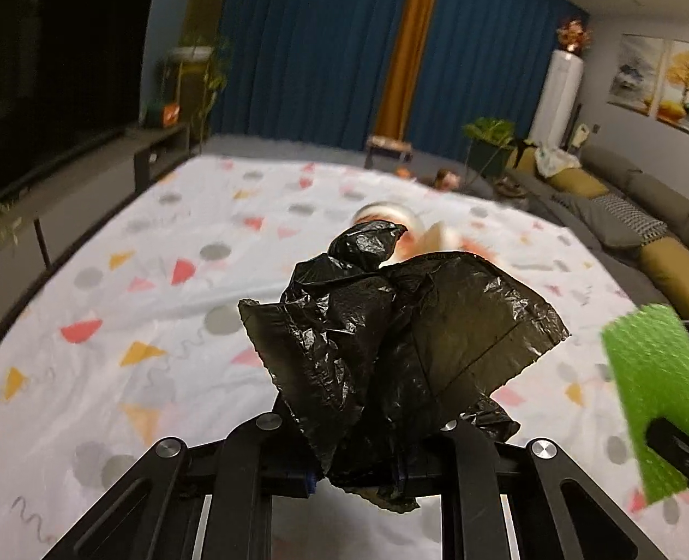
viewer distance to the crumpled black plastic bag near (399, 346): 0.08 meters
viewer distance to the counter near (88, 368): 0.18 meters
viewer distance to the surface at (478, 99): 2.83 meters
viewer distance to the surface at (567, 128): 2.66 meters
